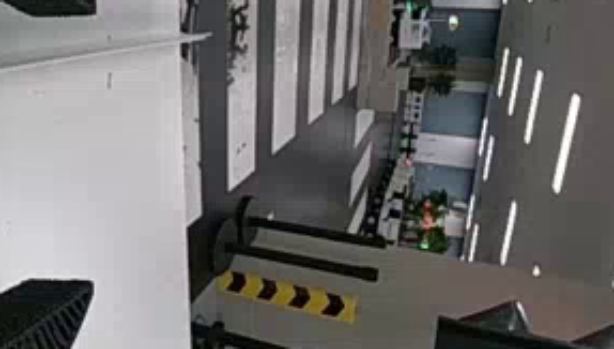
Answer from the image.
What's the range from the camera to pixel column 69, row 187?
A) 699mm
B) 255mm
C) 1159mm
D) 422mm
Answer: D
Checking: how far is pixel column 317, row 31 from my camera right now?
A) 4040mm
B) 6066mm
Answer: A
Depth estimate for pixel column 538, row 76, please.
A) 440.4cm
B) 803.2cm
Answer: B
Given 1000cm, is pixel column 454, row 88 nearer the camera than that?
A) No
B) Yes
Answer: A
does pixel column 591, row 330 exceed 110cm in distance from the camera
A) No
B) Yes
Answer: B
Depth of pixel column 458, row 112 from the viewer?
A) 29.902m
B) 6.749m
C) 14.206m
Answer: C
